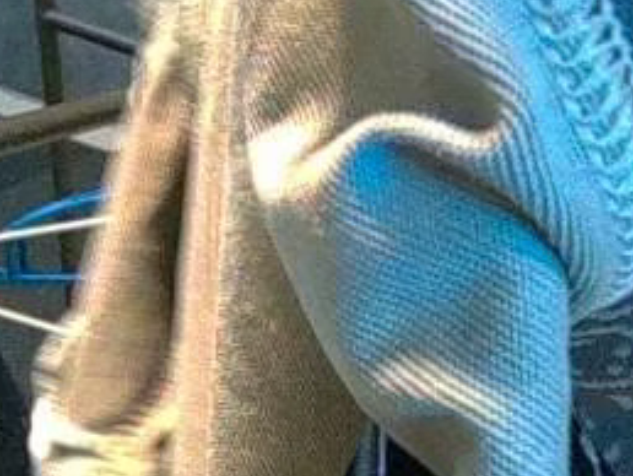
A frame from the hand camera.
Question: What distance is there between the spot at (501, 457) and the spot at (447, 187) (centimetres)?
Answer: 1.9 cm

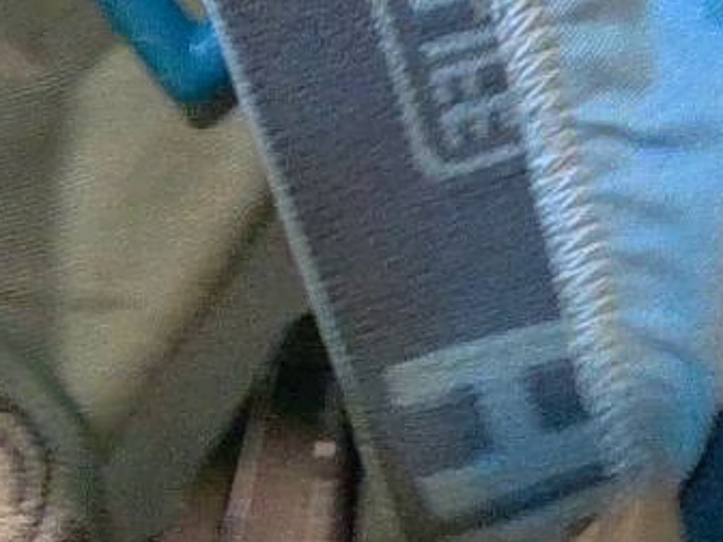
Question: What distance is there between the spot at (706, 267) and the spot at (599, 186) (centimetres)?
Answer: 1.2 cm

